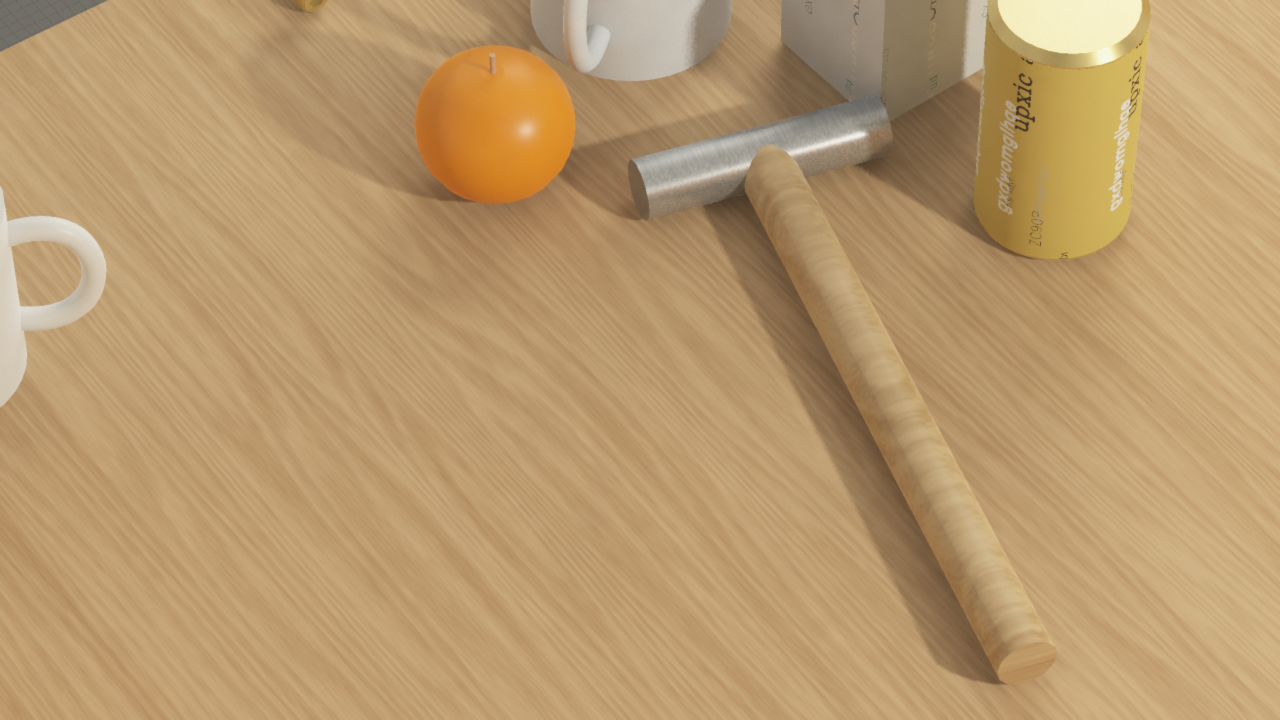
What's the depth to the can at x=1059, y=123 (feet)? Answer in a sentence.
The camera sees the can at x=1059, y=123 at a depth of 6.4 feet.
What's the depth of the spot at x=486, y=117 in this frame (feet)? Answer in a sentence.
From the viewpoint of this photo, the spot at x=486, y=117 is 6.5 feet away.
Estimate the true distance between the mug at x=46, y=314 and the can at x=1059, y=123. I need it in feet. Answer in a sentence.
Between the mug at x=46, y=314 and the can at x=1059, y=123, the distance is 1.4 feet.
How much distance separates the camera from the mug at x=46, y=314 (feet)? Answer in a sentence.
In camera coordinates, the mug at x=46, y=314 has a depth of 6.4 feet.
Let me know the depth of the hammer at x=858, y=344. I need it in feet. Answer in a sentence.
The camera sees the hammer at x=858, y=344 at a depth of 6.4 feet.
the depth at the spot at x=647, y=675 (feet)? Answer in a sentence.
The estimated depth of the spot at x=647, y=675 from the camera is 6.1 feet.
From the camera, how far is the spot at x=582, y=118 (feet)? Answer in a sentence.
The camera sees the spot at x=582, y=118 at a depth of 6.8 feet.
